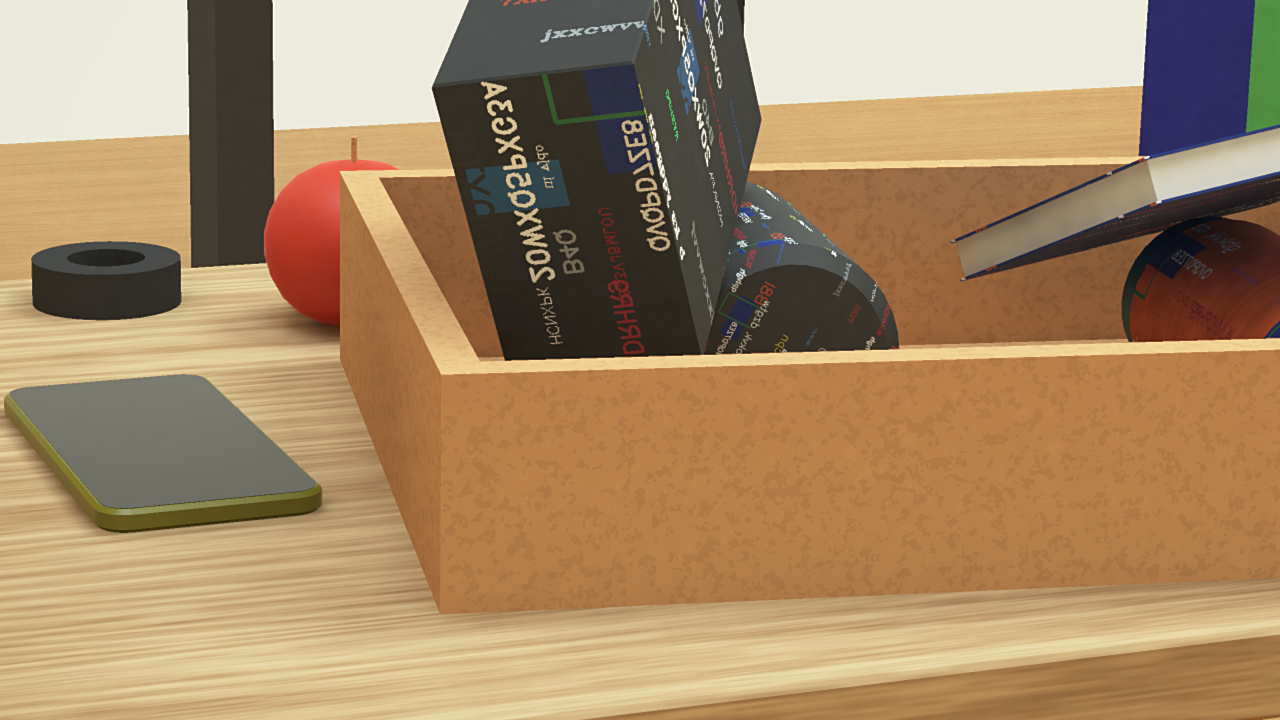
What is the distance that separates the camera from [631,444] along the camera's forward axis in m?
0.98

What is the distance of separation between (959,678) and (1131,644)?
5.8cm

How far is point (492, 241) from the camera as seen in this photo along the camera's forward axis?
1.04 m

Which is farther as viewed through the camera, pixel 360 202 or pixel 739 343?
pixel 360 202

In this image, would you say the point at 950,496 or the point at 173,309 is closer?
the point at 950,496

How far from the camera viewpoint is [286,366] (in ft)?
4.12

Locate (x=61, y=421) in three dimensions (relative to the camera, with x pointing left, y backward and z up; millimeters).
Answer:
(204, -1145, -22)

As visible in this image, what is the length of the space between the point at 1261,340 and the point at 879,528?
0.447ft

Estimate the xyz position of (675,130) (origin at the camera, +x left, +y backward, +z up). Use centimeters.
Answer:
(-1.1, -104.1, 7.3)

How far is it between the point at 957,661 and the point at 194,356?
0.42 meters

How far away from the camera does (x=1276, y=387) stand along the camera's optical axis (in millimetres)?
1014

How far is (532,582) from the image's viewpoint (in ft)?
3.23

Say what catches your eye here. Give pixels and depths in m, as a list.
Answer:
- phone (159, 453): 1.109 m

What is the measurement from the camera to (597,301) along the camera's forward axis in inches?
41.03

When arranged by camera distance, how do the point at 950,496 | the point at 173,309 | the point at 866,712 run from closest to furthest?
the point at 866,712
the point at 950,496
the point at 173,309

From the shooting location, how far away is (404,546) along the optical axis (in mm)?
1043

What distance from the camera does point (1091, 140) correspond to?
5836mm

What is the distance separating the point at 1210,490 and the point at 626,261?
197mm
